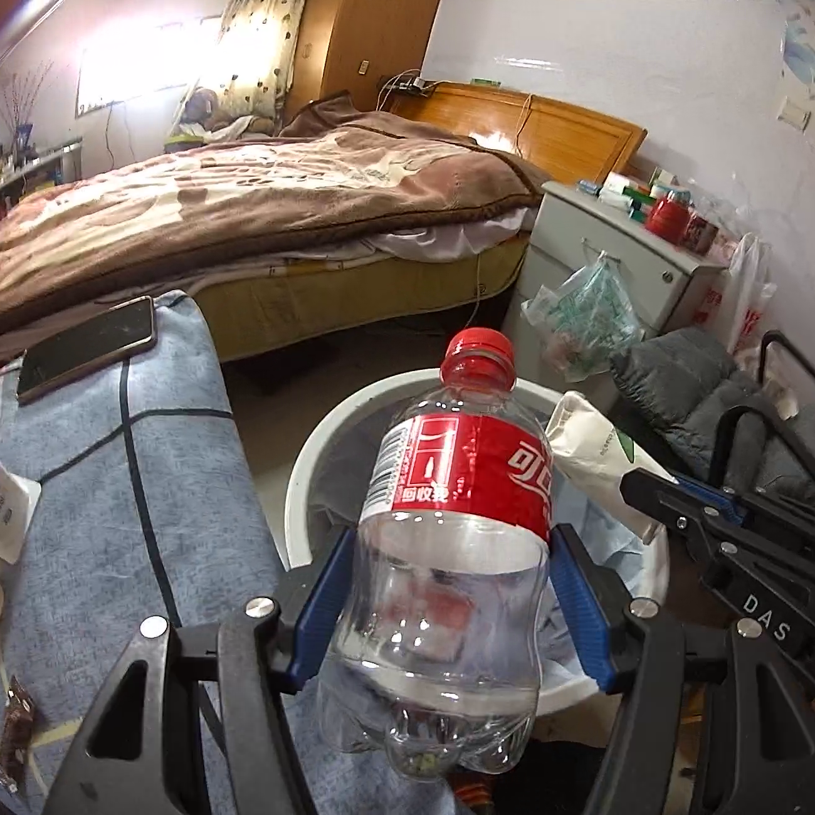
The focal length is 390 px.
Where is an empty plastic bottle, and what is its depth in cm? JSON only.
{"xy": [456, 540], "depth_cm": 9.6}
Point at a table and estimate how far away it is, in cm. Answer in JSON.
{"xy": [142, 502], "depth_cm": 16.3}
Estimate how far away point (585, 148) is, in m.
0.923
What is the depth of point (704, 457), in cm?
41.5
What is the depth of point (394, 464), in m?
0.114
